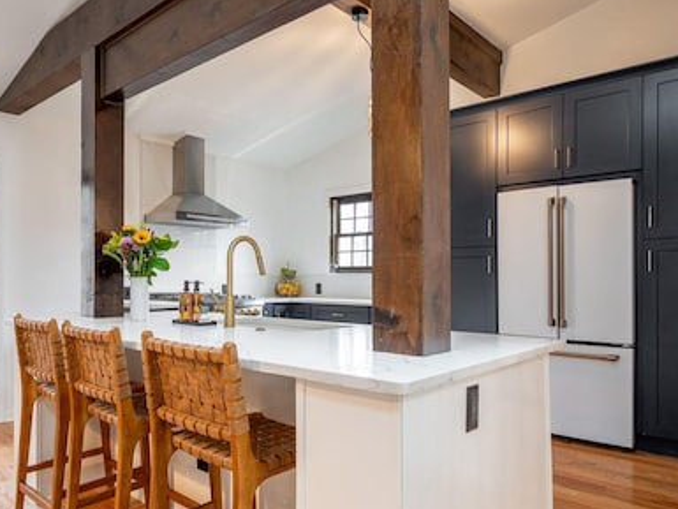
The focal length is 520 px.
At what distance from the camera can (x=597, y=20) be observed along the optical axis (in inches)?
161

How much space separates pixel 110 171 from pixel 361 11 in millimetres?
1825

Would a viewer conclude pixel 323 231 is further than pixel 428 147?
Yes

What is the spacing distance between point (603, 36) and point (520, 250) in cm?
160

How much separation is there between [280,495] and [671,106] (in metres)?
3.26

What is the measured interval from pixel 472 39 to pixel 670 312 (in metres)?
2.23

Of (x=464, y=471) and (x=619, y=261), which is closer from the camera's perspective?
(x=464, y=471)

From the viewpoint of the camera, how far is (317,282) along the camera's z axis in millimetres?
6252

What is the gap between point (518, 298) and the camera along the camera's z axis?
3.97m

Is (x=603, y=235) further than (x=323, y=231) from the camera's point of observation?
No

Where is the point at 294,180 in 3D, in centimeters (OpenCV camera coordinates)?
(-58, -91, 651)

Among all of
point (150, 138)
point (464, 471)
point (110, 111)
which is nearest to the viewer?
point (464, 471)

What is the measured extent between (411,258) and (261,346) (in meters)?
0.57

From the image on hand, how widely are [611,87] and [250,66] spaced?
2.58 m

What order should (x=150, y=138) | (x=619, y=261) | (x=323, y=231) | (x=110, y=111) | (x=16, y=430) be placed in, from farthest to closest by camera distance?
(x=323, y=231) → (x=150, y=138) → (x=619, y=261) → (x=110, y=111) → (x=16, y=430)

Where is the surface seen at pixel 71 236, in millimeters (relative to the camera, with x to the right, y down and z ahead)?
(-2319, -156, 4244)

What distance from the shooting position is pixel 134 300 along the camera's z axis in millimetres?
2668

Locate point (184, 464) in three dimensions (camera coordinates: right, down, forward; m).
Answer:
(-0.70, 0.94, 2.24)

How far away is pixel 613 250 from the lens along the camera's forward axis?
3662 mm

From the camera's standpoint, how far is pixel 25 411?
2283 mm

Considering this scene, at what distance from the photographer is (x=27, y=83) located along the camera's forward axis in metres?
3.45

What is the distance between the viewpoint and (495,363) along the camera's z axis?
1543 mm

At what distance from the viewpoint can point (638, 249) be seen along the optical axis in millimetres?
3621
